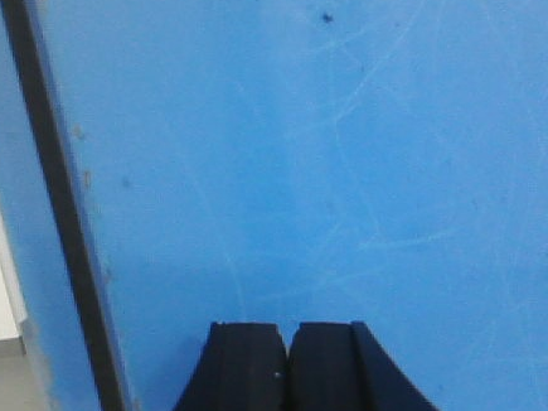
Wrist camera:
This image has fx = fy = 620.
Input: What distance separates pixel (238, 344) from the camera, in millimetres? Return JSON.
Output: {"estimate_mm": 106}
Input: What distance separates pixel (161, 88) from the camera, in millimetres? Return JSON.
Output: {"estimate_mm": 124}
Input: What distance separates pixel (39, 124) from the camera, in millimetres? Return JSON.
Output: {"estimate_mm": 124}
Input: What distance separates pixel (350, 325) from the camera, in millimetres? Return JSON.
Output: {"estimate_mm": 111}
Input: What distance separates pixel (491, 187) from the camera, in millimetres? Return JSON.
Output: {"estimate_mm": 133}
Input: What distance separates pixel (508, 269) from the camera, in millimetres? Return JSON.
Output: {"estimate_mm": 137}
